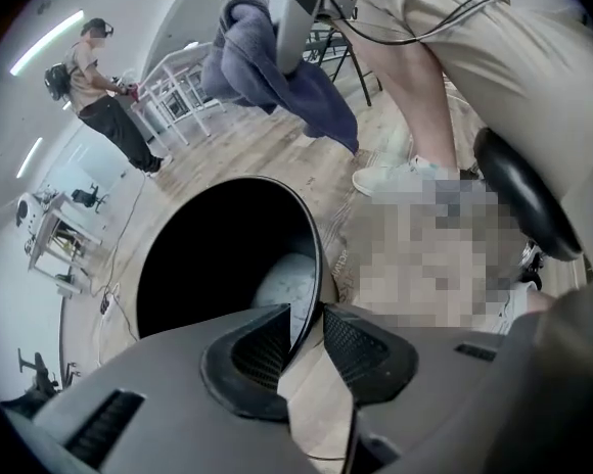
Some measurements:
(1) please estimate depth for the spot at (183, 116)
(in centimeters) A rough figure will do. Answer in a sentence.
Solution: Looking through the camera, the spot at (183, 116) is about 267 centimeters away.
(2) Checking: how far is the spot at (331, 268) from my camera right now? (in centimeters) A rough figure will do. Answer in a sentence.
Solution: The spot at (331, 268) sits 34 centimeters from the camera.
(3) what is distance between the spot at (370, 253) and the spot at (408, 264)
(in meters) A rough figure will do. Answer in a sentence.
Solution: Between the spot at (370, 253) and the spot at (408, 264), the distance is 0.09 meters.
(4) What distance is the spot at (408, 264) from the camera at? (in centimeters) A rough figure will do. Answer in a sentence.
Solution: Relative to the camera, the spot at (408, 264) sits at a depth of 29 centimeters.
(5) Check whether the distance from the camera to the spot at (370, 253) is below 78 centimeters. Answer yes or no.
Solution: yes
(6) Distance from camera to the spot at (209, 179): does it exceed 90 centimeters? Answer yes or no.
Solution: no
